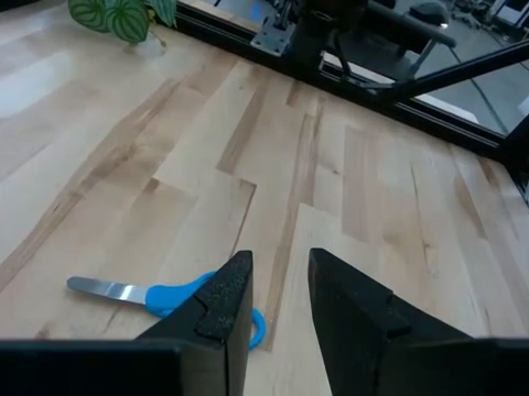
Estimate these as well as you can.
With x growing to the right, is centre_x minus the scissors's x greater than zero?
Yes

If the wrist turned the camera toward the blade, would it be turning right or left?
Left

